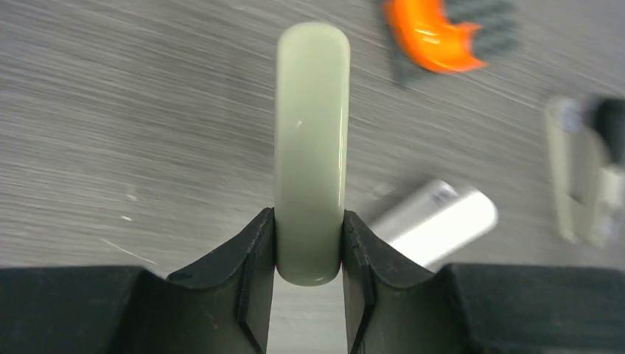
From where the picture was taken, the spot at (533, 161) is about 325 mm away.
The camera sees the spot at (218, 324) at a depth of 59 mm.
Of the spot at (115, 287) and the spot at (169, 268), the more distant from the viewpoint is the spot at (169, 268).
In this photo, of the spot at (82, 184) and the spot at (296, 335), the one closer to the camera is the spot at (82, 184).
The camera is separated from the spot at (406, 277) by 70 mm.
